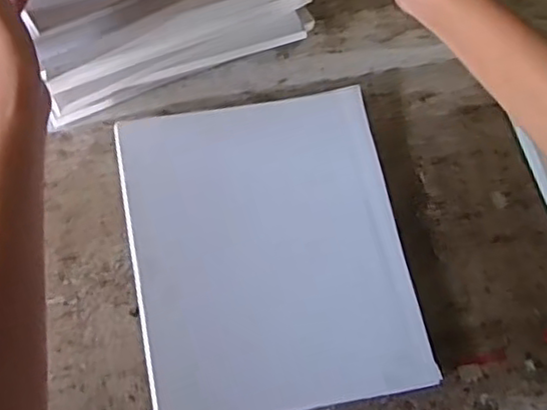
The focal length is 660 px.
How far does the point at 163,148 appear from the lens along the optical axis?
0.593 metres

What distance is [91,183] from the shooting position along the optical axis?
58.8cm

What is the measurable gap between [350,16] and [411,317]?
1.059 feet

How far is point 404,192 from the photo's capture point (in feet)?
1.991

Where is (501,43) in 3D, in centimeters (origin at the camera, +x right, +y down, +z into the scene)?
(12.6, -9.0, 37.2)

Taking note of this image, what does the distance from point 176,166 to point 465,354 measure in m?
0.292

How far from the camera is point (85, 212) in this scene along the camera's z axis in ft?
1.896

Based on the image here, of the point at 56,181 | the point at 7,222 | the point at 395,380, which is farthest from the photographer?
the point at 56,181

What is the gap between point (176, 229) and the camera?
22.16 inches

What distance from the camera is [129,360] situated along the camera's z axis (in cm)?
52.9

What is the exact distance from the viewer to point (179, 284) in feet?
1.776

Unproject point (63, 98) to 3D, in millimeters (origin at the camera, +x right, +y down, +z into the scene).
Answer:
(-183, -93, 564)

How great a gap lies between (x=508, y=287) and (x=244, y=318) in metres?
0.226

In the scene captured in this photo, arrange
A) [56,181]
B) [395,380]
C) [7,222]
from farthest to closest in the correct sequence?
[56,181]
[395,380]
[7,222]

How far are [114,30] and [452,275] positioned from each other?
0.344 metres

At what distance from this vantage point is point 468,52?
1.280 feet

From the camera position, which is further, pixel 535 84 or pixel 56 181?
pixel 56 181

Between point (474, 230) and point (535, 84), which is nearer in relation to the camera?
point (535, 84)

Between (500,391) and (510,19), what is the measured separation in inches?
12.18

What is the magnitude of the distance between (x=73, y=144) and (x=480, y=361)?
40.0cm

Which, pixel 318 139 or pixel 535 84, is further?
pixel 318 139

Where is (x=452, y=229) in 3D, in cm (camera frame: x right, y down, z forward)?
(15.7, 2.1, 59.4)

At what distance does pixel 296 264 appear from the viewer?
565 mm
